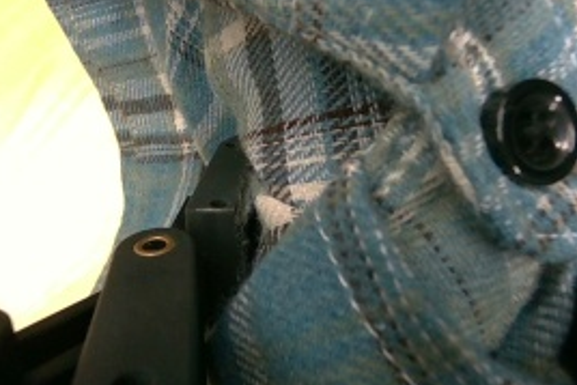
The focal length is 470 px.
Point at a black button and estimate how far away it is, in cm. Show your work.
Position in the image: (528, 119)
Opposite edges: (518, 85), (550, 183)
Size in pixels = √((550 − 518)² + (183 − 85)²) = 103 px
Actual size ≈ 1.3 cm
Distance = focal length × actual size / size in pixels = 470 × 1.3 / 103 = 5.9 cm
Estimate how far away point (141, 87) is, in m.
0.131
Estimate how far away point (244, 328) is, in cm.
6.9
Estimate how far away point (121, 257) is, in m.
0.075
